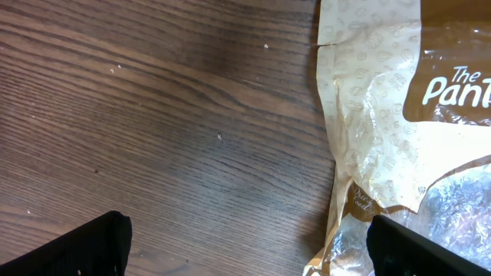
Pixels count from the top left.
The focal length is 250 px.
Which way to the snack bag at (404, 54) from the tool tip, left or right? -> right
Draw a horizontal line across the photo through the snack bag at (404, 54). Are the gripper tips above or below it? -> Below.
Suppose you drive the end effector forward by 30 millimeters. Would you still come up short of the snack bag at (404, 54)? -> Yes.
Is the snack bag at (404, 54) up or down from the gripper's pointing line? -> Up.
